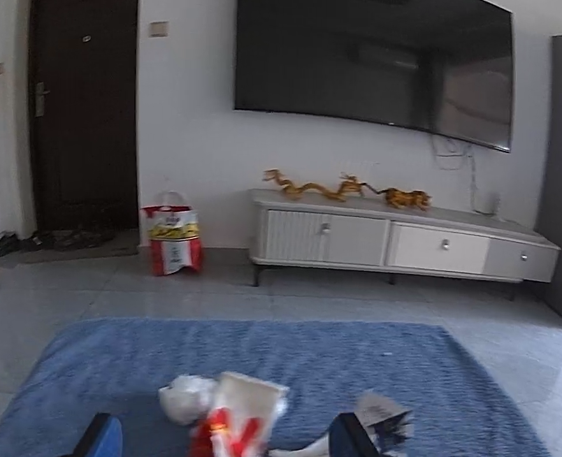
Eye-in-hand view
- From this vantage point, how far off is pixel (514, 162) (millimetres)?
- Roughly 2090 mm.
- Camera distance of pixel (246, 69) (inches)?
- I'd say 70.5 in.
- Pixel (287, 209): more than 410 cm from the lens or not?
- No
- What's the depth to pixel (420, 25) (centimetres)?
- That's 179.7 cm.
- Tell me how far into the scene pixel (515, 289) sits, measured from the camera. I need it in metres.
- Its depth is about 2.142 m.
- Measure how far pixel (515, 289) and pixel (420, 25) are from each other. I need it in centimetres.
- It's about 162.1 cm.
